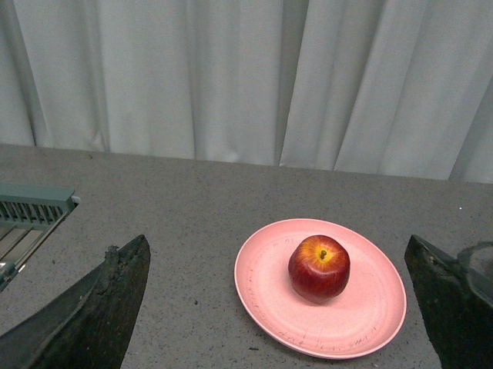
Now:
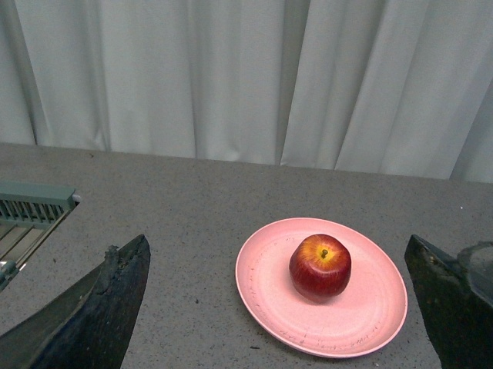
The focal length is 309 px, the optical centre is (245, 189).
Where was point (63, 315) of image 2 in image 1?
on the gripper
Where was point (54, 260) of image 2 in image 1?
[53, 261]
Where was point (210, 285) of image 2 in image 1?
[209, 286]
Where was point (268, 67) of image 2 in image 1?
[267, 68]
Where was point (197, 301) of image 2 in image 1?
[196, 302]
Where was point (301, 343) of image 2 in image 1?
[300, 344]
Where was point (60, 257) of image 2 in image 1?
[59, 258]
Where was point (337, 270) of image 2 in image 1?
[335, 271]
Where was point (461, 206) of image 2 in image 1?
[460, 206]
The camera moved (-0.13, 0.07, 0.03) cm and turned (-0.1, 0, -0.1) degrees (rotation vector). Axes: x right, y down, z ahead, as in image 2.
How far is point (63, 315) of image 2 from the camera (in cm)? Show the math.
Match in image 1: it moves with the camera, so can't triangulate
Depth by eye ≈ 6.5 cm
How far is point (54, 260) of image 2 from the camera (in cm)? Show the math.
Match in image 1: (53, 261)
Lens distortion: small
Without the rotation = (53, 261) rotated by (0.1, 0, 0.1) degrees = (53, 260)
Shift in x = 53 − 54 = -1 px, too small to triangulate
Depth by eye ≈ 45.9 cm
